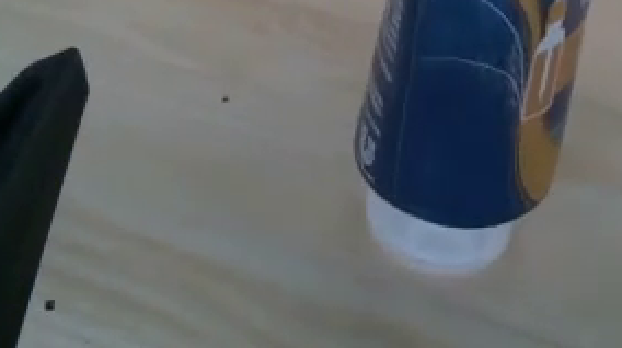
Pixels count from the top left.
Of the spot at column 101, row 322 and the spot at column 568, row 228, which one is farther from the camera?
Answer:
the spot at column 568, row 228
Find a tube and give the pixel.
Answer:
column 496, row 33
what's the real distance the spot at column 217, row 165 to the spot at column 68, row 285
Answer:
5.6 cm
